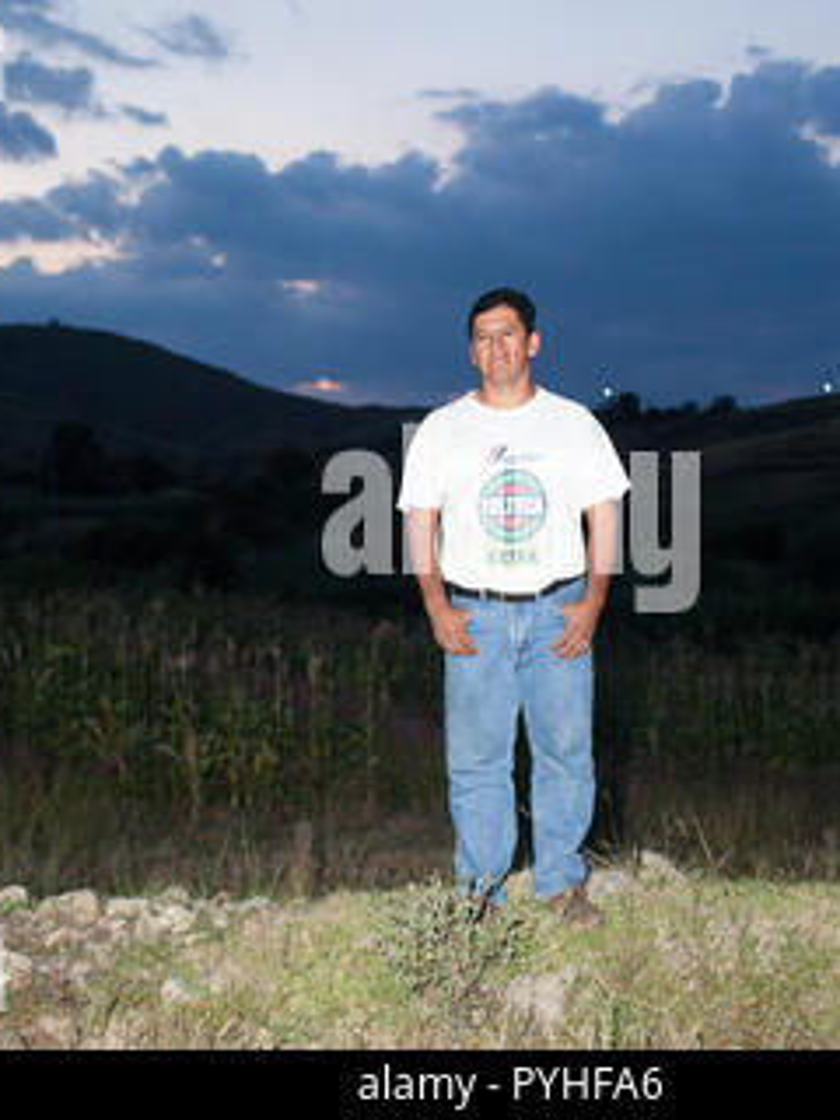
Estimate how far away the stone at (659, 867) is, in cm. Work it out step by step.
Edges: (639, 865), (682, 870)
Actual size ≈ 19.8 cm
Apparent size = √((682 − 639)² + (870 − 865)²) = 43 px
Focal length ≈ 1210 px
Depth = focal length × actual size / apparent size = 1210 × 19.8 / 43 = 557.2 cm
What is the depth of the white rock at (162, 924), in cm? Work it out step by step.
Edges: (136, 922), (194, 922)
Actual size ≈ 23.4 cm
Apparent size = 194 − 136 = 58 px
Depth = focal length × actual size / apparent size = 1210 × 23.4 / 58 = 488.2 cm
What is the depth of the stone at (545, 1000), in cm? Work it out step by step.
Edges: (505, 999), (569, 999)
Actual size ≈ 20.0 cm
Apparent size = 569 − 505 = 64 px
Depth = focal length × actual size / apparent size = 1210 × 20.0 / 64 = 378.1 cm
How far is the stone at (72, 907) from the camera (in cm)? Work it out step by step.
Edges: (35, 913), (101, 904)
Actual size ≈ 28.4 cm
Apparent size = √((101 − 35)² + (913 − 904)²) = 67 px
Depth = focal length × actual size / apparent size = 1210 × 28.4 / 67 = 512.9 cm
